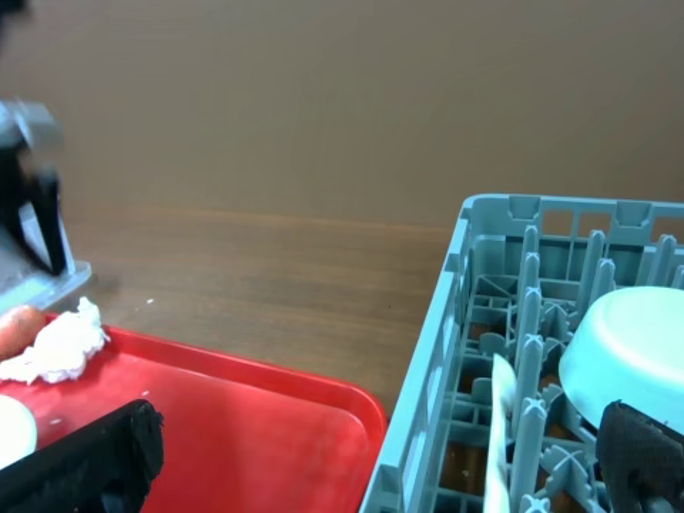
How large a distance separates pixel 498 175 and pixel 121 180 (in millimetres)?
605

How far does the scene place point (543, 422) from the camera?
0.208m

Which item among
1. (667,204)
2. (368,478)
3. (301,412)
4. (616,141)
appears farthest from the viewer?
(616,141)

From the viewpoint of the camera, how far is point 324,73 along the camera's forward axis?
593mm

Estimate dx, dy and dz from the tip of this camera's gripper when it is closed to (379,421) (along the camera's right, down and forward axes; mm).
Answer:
(19, 79, 222)

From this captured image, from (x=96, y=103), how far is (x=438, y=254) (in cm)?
57.9

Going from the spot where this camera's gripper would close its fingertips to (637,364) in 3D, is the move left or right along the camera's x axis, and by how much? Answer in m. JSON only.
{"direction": "right", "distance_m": 0.146}

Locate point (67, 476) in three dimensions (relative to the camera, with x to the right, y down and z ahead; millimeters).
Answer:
(-40, 32, 71)

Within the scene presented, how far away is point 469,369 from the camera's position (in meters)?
0.349

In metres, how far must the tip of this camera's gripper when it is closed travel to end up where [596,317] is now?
0.221

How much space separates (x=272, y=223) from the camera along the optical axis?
0.685 meters

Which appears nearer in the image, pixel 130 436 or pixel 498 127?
pixel 130 436

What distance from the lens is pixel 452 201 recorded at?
1.988 feet

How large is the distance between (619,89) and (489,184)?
17.7 centimetres

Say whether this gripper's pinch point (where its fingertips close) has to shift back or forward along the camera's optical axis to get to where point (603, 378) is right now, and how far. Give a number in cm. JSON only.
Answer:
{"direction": "forward", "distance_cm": 14.7}

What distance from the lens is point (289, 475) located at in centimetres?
29.9

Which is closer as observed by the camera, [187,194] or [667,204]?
[667,204]

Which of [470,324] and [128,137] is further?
[128,137]

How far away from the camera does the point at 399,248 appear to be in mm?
577

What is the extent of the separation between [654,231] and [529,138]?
0.635ft

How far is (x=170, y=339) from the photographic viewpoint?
44.8 centimetres

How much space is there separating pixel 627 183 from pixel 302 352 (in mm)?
422

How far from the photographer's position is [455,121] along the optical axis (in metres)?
0.560

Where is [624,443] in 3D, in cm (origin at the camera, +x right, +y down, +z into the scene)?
(5.3, 3.5, 8.2)

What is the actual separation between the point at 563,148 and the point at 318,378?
0.397m

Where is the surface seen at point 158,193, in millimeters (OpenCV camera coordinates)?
(-296, -104, 779)

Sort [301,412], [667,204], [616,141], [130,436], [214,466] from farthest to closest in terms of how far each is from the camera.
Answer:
[616,141], [667,204], [301,412], [214,466], [130,436]
